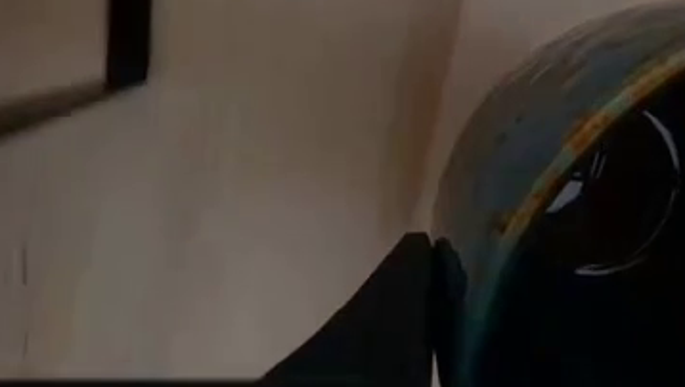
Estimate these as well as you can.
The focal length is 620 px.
Query: The spot at pixel (175,315) is how far from the spot at pixel (224,179)?
(A) 1.8 inches (B) 2.6 inches (C) 3.9 inches (D) 1.2 inches
Result: A
Query: Length of the straight line joining the spot at pixel (245,236) and the spot at pixel (33,366)?
(A) 1.6 inches (B) 2.8 inches
Result: B
Query: please estimate depth for the spot at pixel (33,366)
(A) 1.7 inches (B) 3.6 inches (C) 7.7 inches
Result: C
Query: How far is it from the spot at pixel (253,163) over to the spot at pixel (182,56)?
(A) 0.3 inches (B) 0.5 inches (C) 0.8 inches (D) 1.4 inches
Result: D
